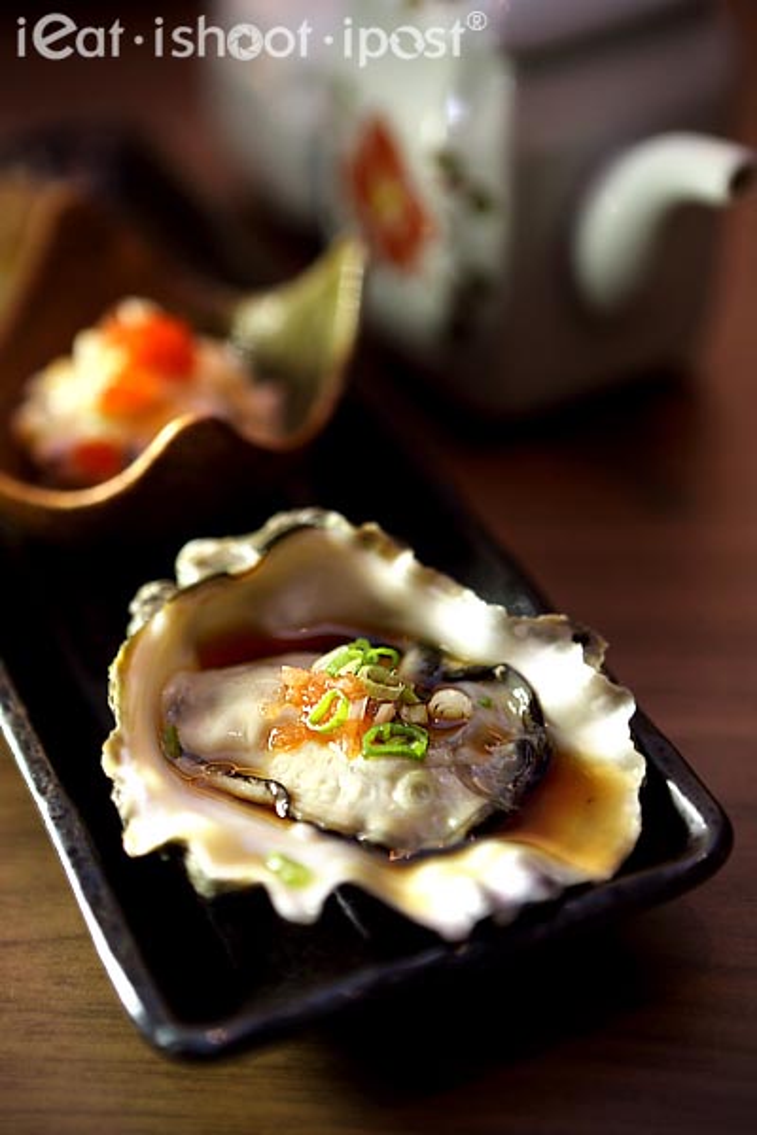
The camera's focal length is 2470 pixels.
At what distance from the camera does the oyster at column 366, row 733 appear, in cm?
41.9 centimeters
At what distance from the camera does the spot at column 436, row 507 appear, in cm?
50.7 centimeters
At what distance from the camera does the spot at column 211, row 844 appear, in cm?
39.8 centimeters
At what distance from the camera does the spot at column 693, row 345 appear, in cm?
59.2 centimeters
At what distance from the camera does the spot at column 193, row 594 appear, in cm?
44.6 centimeters
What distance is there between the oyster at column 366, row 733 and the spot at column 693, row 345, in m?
0.206 meters
